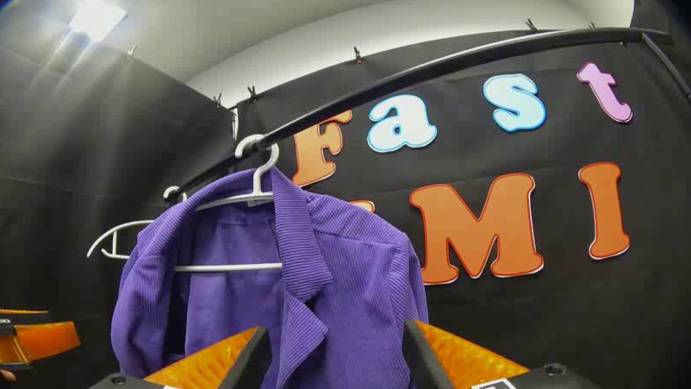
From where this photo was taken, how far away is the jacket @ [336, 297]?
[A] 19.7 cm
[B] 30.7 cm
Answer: B
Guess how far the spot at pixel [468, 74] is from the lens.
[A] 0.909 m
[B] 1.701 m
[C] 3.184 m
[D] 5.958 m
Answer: A
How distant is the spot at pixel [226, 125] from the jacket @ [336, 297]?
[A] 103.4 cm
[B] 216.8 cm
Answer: A
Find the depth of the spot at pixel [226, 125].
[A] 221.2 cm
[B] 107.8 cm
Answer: B
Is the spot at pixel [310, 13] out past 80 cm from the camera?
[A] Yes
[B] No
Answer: A
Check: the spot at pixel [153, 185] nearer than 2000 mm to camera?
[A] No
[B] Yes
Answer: B
